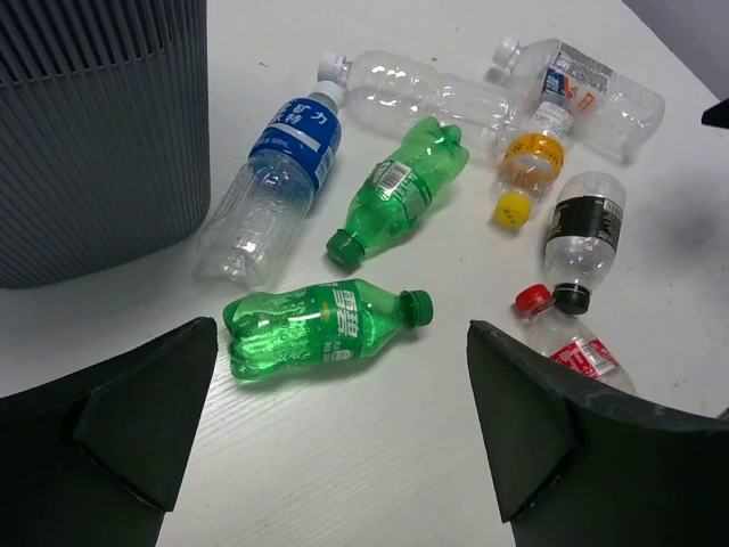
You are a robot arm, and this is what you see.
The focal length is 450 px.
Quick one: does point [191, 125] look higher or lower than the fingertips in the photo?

Higher

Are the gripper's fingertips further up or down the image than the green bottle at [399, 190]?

Down

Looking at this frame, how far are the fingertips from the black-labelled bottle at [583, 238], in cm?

32.9 centimetres

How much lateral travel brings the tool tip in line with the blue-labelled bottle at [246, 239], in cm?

Left: 8.4 centimetres

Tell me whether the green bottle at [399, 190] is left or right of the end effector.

Right

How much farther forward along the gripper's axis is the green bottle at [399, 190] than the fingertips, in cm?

21.0 centimetres

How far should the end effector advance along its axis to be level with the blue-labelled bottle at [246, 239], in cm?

17.1 centimetres

